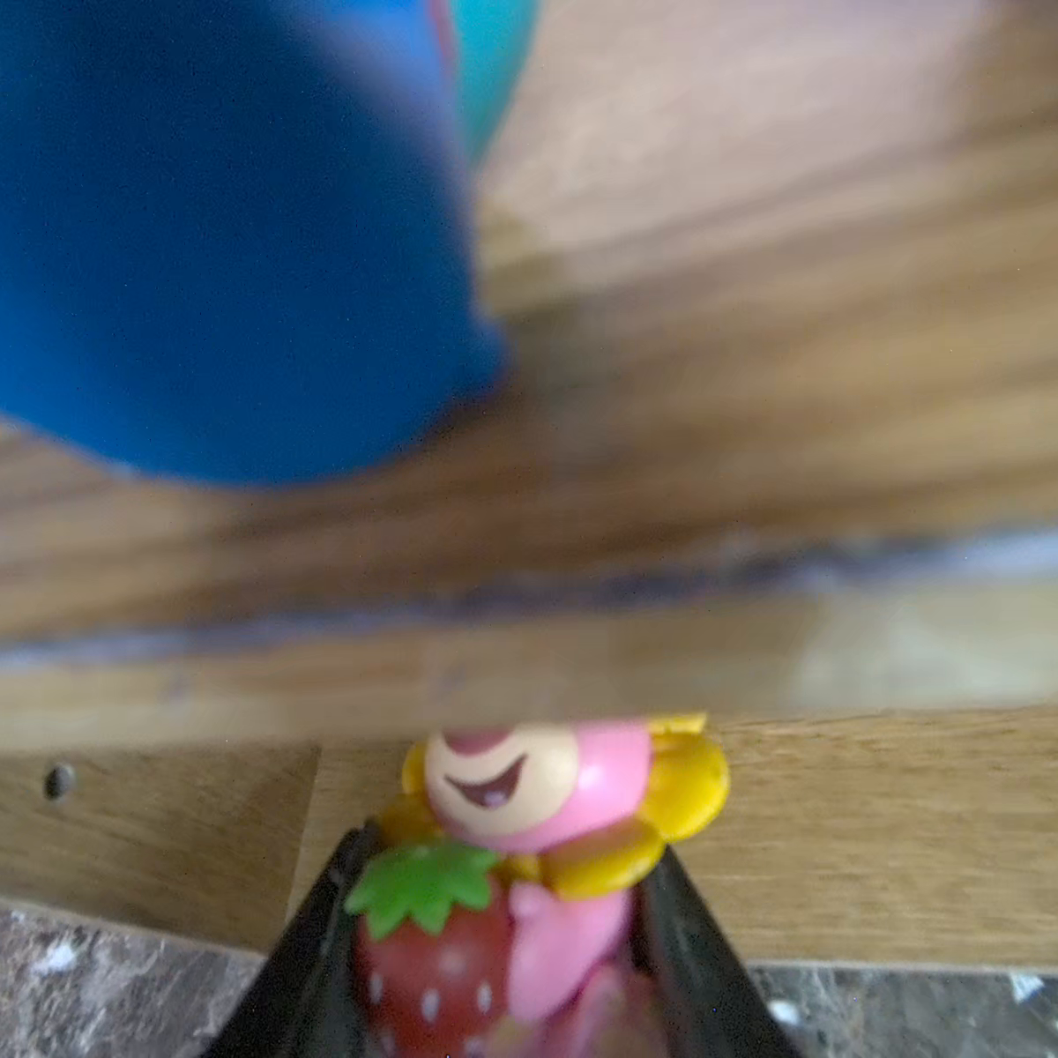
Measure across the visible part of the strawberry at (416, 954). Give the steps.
True size ~ 1.8 cm
Edges: (354, 963), (510, 942)
Size in pixels = sqrt((510 - 354)**2 + (963 - 942)**2) = 157 px
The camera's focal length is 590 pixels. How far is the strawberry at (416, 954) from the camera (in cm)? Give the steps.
Distance = focal length * true size / size in pixels = 590 * 1.8 / 157 = 6.8 cm
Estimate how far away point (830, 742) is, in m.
0.15
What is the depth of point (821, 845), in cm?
14.3
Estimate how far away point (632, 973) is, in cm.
7.4
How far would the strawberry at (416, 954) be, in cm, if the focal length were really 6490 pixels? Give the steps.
Distance = focal length * true size / size in pixels = 6490 * 1.8 / 157 = 74.4 cm
